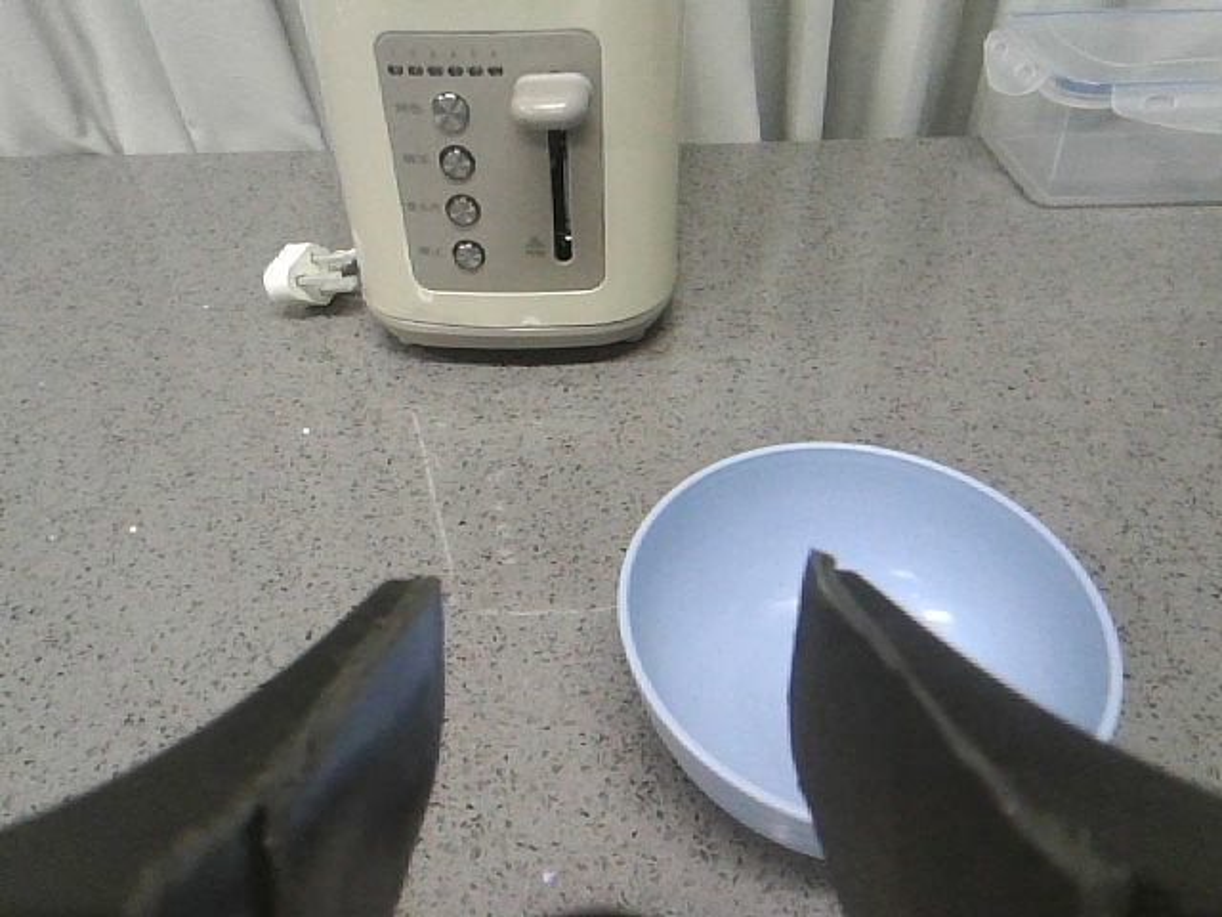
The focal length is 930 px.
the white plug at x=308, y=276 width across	3.6 centimetres
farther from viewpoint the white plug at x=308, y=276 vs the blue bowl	the white plug
